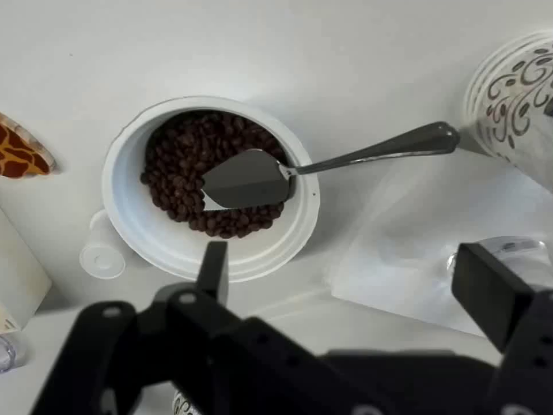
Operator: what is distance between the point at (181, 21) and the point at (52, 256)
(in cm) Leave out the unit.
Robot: 26.4
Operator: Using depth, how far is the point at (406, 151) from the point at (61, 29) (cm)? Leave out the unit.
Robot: 24.6
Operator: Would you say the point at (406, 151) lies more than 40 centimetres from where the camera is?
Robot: no
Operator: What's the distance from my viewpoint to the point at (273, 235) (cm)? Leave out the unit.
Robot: 36.2
